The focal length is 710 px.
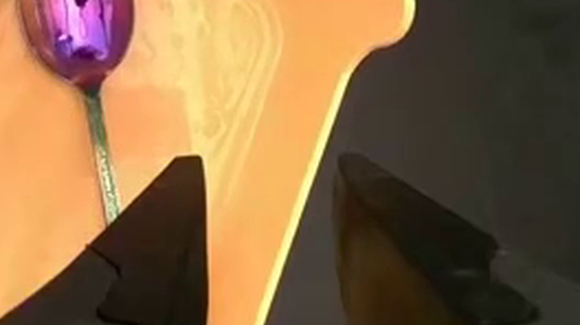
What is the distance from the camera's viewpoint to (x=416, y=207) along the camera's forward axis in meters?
0.090

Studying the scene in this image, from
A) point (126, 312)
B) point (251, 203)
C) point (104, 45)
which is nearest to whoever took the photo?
point (126, 312)

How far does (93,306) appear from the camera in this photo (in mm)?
63

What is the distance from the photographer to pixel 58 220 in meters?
0.267

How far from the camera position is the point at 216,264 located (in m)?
0.281

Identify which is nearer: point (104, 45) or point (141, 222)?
point (141, 222)

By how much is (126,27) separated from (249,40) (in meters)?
0.053

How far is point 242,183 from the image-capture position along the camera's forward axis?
284 mm

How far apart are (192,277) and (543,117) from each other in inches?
11.14

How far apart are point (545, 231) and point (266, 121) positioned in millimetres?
143

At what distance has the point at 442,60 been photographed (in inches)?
12.51

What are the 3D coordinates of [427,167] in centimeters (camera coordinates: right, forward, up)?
(5.7, 32.1, -0.2)

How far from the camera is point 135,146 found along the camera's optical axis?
27.3 cm

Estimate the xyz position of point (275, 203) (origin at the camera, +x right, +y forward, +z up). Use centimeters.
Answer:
(-0.6, 26.0, -1.4)

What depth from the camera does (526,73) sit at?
1.088 feet

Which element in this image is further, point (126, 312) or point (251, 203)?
point (251, 203)

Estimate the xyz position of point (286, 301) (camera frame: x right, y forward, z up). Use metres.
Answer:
(-0.003, 0.309, -0.057)

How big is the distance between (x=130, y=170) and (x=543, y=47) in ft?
0.629

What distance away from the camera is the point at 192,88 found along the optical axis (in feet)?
0.912

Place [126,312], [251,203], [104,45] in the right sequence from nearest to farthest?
1. [126,312]
2. [104,45]
3. [251,203]

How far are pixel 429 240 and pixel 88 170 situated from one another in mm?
209

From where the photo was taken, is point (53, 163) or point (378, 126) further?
point (378, 126)

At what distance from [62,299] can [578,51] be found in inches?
12.58
